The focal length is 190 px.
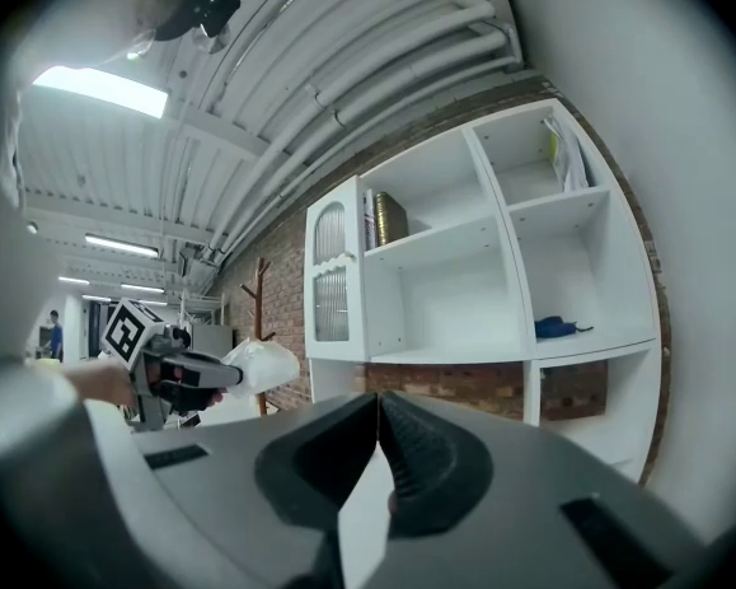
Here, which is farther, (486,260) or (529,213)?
(486,260)

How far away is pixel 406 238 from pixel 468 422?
49.1 cm

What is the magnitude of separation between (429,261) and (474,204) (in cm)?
28.1

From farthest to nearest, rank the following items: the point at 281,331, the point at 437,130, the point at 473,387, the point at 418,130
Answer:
the point at 281,331 > the point at 418,130 > the point at 437,130 > the point at 473,387

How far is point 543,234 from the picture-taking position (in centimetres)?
42.9

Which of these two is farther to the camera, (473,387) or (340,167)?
(340,167)

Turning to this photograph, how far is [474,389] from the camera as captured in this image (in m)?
0.602

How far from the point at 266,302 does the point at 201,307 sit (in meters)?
2.307

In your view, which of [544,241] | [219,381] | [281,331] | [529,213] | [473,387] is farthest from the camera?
[281,331]

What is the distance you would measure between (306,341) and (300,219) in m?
1.182

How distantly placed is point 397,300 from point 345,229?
1.052 ft

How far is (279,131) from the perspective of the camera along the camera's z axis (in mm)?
1257

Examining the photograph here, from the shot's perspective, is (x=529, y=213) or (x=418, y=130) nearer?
(x=529, y=213)

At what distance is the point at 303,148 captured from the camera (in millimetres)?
1075

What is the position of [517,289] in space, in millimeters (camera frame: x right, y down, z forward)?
(303, -12, 327)

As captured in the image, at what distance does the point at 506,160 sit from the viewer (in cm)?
50.2

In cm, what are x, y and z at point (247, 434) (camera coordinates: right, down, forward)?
(-4.4, 4.9, 5.3)

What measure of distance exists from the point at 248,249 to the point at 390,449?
110.69 inches

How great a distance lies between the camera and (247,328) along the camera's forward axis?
1.976 m

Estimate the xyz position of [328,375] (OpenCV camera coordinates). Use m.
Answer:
(-0.162, 0.330, 0.736)

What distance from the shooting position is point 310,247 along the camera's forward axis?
75.8 cm

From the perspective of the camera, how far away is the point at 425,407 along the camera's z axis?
8.1 centimetres

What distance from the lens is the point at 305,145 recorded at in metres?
1.057
